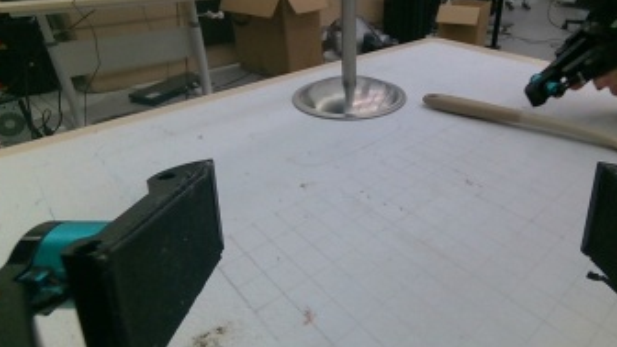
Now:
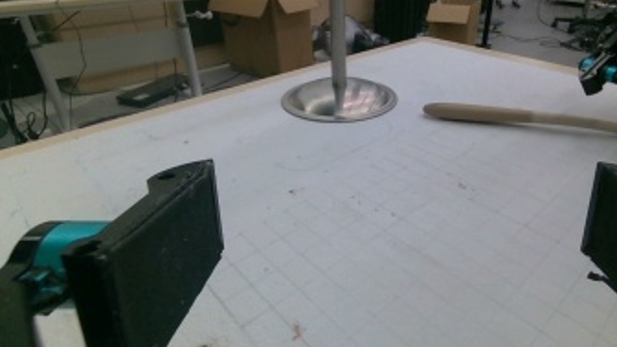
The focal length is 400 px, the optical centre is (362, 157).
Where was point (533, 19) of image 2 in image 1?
[543, 21]
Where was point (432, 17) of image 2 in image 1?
[441, 18]
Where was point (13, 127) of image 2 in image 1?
[30, 123]
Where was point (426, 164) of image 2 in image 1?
[434, 161]
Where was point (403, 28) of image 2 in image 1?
[412, 29]
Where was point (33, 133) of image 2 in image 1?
[48, 129]
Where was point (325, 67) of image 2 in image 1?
[334, 66]
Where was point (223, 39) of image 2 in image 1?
[233, 39]
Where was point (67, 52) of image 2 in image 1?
[82, 50]
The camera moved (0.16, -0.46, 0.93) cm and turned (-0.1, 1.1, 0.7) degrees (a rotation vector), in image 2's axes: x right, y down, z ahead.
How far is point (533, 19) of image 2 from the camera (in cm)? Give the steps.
Match in image 1: (543, 21)
Lens distortion: small
Without the rotation = (543, 21) rotated by (0.1, -1.1, -0.7) degrees = (532, 19)
Disparity in x = 532 - 533 = -1 px, too small to triangulate
Estimated depth ≈ 379.3 cm
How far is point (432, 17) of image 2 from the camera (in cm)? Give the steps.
Match in image 1: (441, 18)
Lens distortion: small
Without the rotation = (441, 18) rotated by (0.1, -1.1, -0.7) degrees = (431, 17)
Disparity in x = 431 - 432 = -1 px, too small to triangulate
Estimated depth ≈ 265.2 cm
